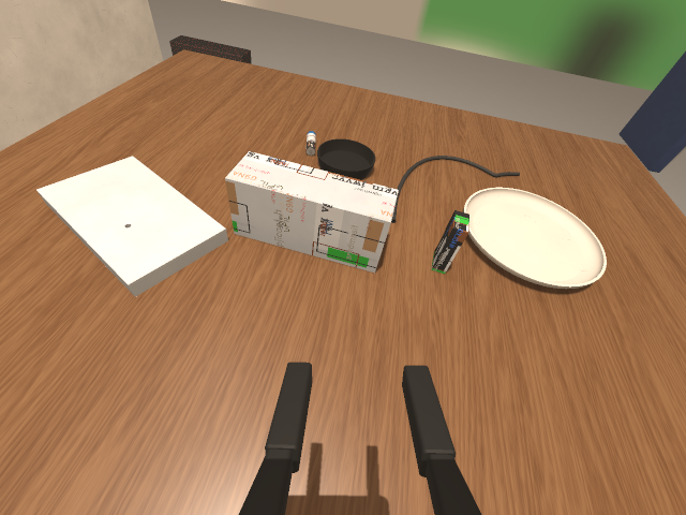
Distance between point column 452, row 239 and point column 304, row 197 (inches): 6 inches
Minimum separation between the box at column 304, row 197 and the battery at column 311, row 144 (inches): 5 inches
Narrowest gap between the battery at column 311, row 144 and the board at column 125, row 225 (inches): 8 inches
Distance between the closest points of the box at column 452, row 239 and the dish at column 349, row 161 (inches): 6 inches
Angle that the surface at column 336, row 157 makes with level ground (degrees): 0 deg
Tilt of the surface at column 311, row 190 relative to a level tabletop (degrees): 0 deg
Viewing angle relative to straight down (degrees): 42 deg
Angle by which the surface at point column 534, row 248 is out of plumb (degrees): 90 deg
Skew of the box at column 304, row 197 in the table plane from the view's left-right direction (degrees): 14 deg
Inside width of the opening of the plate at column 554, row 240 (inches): 7 inches
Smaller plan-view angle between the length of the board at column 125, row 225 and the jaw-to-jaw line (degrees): 37 deg
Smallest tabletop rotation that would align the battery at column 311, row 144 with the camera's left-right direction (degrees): 88 deg
